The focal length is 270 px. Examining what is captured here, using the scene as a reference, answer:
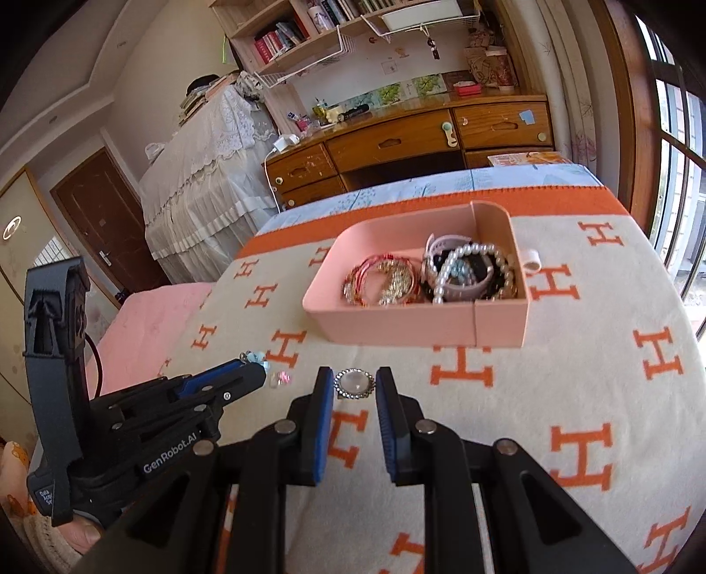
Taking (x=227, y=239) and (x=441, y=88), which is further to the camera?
(x=227, y=239)

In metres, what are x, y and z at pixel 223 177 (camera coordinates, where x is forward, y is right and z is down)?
(1.095, -0.633, -0.615)

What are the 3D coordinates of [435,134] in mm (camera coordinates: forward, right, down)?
(752, 274, -573)

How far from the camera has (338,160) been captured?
0.96 metres

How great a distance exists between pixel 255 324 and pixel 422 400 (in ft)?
0.75

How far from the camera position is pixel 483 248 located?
204 mm

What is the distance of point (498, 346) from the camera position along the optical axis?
0.579 ft

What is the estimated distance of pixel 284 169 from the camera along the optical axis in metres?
1.04

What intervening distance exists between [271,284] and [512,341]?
12.23 inches

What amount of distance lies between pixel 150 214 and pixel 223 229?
1.04 m

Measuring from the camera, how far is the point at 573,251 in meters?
0.20

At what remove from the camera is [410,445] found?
0.238ft

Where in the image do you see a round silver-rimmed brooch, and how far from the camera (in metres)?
(354, 383), 0.128 metres

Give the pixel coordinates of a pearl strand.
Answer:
[468, 270]

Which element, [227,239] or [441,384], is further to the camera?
[227,239]

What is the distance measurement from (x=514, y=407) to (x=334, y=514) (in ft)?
0.45

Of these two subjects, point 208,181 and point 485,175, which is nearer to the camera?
point 485,175

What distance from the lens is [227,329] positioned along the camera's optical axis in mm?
340

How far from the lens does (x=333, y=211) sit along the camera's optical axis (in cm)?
46.7
